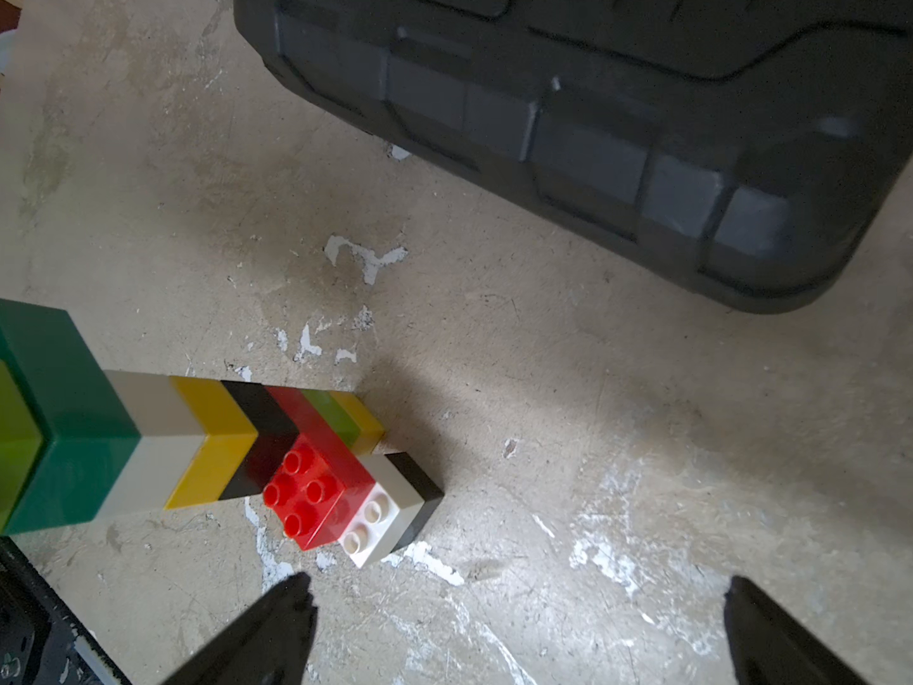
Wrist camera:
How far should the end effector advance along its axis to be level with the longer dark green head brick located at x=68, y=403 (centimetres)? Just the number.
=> 3.6
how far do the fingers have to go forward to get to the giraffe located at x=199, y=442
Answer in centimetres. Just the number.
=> 5.1
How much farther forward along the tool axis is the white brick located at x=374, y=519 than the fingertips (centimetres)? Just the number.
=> 6.5
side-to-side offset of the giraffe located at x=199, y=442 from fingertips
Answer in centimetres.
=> 10.3 left
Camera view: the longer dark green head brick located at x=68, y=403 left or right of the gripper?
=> left
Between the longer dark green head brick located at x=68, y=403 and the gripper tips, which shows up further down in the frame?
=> the gripper tips
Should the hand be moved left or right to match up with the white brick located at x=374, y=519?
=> left
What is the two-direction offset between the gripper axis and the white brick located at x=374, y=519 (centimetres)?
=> 5.5 left, 4.3 down
